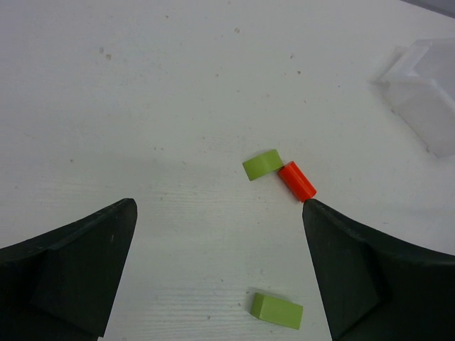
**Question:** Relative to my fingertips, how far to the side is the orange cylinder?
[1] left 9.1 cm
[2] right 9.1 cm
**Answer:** [2] right 9.1 cm

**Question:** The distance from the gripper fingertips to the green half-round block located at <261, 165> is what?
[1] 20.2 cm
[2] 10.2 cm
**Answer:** [1] 20.2 cm

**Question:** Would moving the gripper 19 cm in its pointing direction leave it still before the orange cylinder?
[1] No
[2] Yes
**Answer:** [1] No

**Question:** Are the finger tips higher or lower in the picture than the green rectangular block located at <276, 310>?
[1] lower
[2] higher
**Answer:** [2] higher

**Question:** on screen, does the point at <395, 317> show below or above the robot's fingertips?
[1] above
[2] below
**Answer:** [2] below

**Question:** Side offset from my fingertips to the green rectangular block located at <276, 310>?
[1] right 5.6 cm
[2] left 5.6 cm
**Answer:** [1] right 5.6 cm

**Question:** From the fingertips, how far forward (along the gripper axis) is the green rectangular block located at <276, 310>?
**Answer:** 0.6 cm

